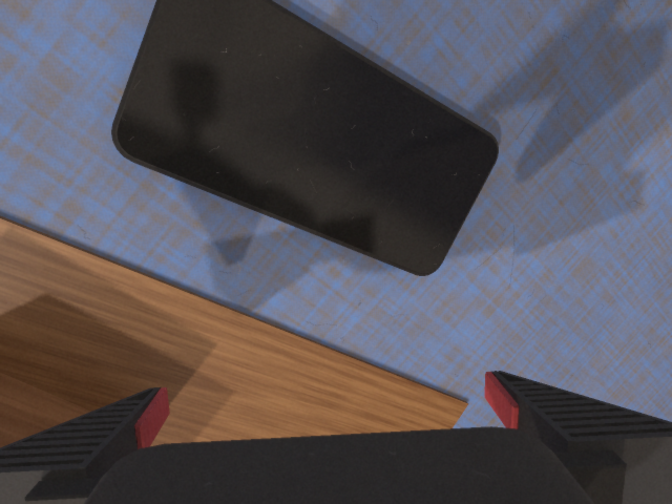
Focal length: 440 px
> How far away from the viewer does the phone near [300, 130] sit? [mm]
164 millimeters
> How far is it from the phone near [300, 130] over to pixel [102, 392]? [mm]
134 millimeters
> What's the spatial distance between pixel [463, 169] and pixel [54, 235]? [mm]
163 millimeters
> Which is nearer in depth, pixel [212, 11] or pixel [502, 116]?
pixel [212, 11]
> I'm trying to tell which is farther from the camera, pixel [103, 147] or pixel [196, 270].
pixel [196, 270]
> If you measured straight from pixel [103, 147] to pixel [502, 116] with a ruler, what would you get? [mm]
163 millimeters
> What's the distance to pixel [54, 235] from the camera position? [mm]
159 millimeters
